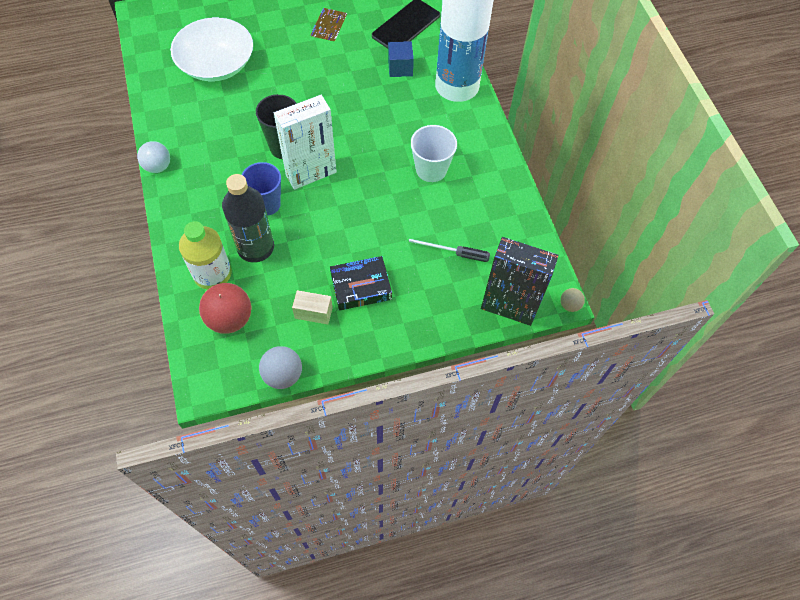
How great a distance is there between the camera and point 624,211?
5.569 ft

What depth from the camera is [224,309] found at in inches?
45.48

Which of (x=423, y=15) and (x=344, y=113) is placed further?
(x=423, y=15)

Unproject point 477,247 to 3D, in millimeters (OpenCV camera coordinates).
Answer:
(137, -93, 1300)

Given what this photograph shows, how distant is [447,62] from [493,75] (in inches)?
43.97

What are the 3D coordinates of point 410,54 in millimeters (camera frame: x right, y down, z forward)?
(21, -481, 1442)

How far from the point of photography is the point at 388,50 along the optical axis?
1.458 metres

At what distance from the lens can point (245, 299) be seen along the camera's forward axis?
1.180 m

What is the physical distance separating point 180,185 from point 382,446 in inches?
25.61

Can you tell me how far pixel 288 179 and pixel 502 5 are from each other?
61.74 inches

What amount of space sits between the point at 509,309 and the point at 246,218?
1.472 ft

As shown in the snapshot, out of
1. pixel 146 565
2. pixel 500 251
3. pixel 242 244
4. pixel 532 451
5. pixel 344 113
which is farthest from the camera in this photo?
pixel 146 565

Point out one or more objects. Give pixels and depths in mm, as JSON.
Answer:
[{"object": "bowl", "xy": [212, 49], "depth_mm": 1495}, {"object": "block", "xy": [312, 307], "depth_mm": 1194}]

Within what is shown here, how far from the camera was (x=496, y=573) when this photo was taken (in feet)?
5.649

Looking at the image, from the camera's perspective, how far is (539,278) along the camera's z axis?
1.095m

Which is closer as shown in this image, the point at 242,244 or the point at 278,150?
the point at 242,244

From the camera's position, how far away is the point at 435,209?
1335mm

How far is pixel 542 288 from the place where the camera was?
3.662ft
